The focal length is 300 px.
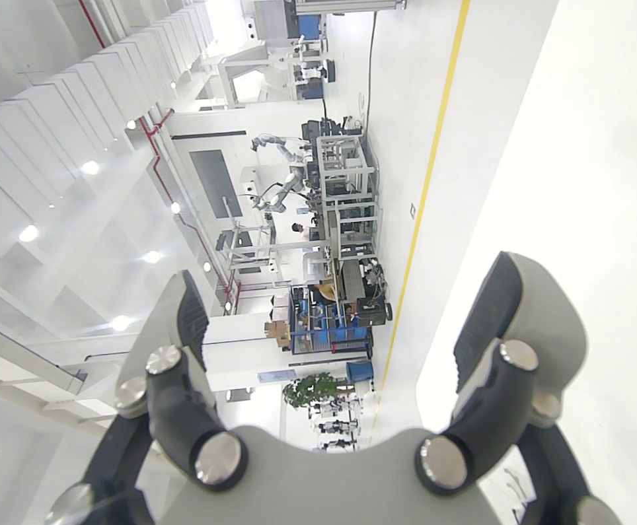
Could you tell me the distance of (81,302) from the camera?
681.1 cm

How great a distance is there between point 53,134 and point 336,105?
6327 mm

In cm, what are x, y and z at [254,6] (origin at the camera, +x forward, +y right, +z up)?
(794.9, -174.9, 708.6)

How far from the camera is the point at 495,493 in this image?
42.9cm

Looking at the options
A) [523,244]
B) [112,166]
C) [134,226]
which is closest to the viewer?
[523,244]

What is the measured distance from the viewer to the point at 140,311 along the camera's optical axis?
312.58 inches

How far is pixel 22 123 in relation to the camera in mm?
4040

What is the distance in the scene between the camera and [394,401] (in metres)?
4.366

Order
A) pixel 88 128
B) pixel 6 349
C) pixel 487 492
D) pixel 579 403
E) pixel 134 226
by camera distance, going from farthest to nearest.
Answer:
pixel 134 226 > pixel 6 349 > pixel 88 128 > pixel 487 492 > pixel 579 403

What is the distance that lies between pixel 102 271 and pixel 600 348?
868.2cm

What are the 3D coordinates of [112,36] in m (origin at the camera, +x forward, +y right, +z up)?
(6.162, -4.244, 4.690)

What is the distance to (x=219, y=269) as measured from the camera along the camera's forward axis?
10.032 meters

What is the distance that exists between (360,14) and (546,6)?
4.042m

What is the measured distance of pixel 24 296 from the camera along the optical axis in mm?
5695

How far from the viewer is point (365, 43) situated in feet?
13.122

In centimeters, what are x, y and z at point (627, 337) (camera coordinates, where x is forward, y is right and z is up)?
(21.2, 23.4, -5.7)

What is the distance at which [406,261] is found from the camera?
10.193 feet

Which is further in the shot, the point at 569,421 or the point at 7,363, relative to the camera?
the point at 7,363

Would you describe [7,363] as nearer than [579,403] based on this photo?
No

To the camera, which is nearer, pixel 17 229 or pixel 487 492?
pixel 487 492

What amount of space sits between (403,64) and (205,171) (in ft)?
25.741

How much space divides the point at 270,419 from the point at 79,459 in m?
4.502

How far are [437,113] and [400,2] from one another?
3.931ft
